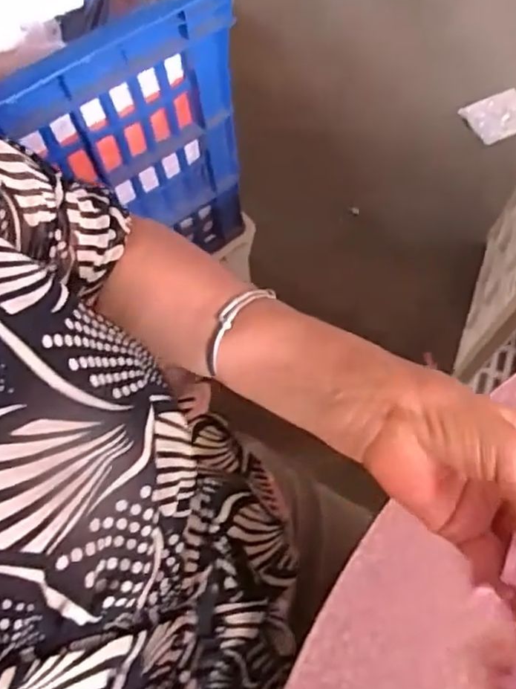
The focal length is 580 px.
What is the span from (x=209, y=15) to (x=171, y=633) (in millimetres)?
470

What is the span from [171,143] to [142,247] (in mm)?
281

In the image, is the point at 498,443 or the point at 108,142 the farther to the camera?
the point at 108,142

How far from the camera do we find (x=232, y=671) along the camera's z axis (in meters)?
0.420

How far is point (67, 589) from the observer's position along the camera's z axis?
0.806 feet

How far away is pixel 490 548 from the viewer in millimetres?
306

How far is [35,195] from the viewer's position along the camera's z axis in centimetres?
28.7

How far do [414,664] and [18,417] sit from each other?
0.970 feet

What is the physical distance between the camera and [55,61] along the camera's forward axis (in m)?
0.440

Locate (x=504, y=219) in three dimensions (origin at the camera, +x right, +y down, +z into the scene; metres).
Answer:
(0.504, -0.260, 1.126)

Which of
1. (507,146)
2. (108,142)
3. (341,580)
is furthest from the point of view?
(507,146)

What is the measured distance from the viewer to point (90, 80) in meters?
0.475

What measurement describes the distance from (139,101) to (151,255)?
25.6cm

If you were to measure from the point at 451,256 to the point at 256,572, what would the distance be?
1.022m

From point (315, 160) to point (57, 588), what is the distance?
54.24 inches

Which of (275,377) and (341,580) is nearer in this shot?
(275,377)

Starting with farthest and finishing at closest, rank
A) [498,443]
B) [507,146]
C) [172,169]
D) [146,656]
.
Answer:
[507,146] → [172,169] → [146,656] → [498,443]

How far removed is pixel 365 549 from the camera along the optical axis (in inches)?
16.24

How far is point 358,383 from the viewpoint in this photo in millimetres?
299

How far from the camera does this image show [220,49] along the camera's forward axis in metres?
0.541

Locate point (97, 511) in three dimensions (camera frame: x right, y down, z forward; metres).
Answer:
(-0.063, 0.062, 0.257)

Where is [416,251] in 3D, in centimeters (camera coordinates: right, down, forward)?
(38.0, -23.0, 134.6)

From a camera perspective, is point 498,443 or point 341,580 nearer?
point 498,443
